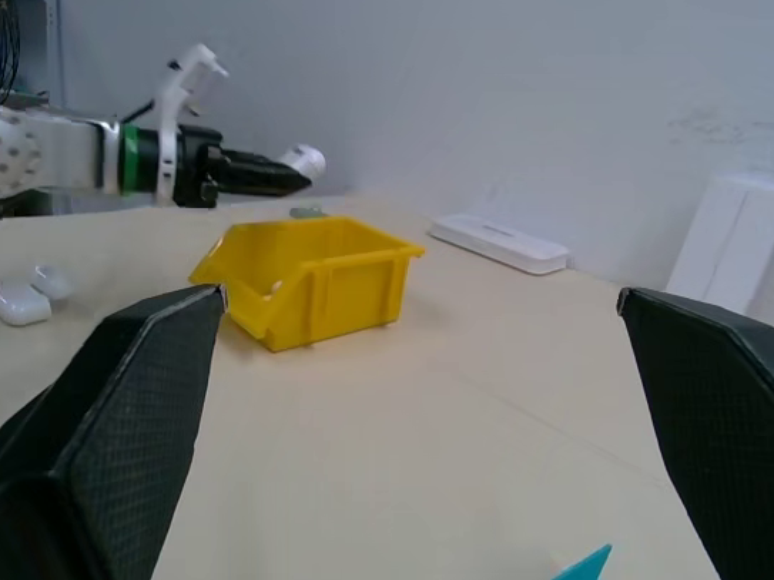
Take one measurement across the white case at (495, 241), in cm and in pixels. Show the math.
True size ≈ 20.0 cm
Endpoints: (435, 221), (565, 266)
Apparent size = √((565 − 435)² + (266 − 221)²) = 138 px
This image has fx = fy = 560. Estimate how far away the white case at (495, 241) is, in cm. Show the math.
Depth = focal length × true size ÷ apparent size = 560 × 20.0 ÷ 138 = 81.2 cm
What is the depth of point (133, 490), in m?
0.064
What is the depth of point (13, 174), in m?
0.351
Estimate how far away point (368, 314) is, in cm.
50.7
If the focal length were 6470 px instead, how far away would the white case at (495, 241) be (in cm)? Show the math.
Depth = focal length × true size ÷ apparent size = 6470 × 20.0 ÷ 138 = 937.7 cm
